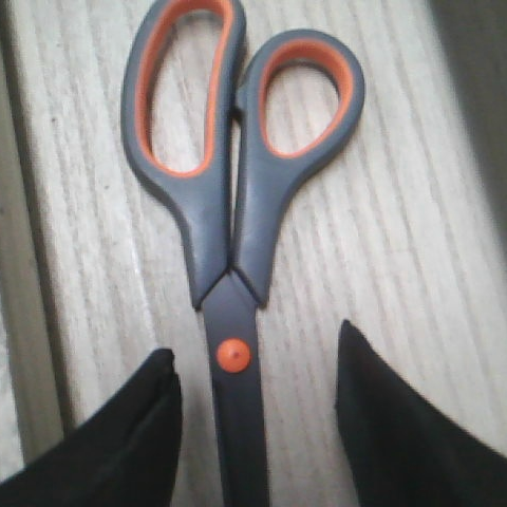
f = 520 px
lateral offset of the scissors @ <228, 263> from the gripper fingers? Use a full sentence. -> The left/right displacement of the scissors @ <228, 263> relative to the tool tip is 11 millimeters to the left.
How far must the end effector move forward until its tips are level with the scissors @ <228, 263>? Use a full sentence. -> The fingertips would come level with the scissors @ <228, 263> after a forward move of 50 millimeters.
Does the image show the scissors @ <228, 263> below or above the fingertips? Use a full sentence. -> The scissors @ <228, 263> appears above the fingertips in the image.
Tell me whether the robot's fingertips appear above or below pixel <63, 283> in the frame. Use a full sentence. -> In the frame, the robot's fingertips are below pixel <63, 283>.
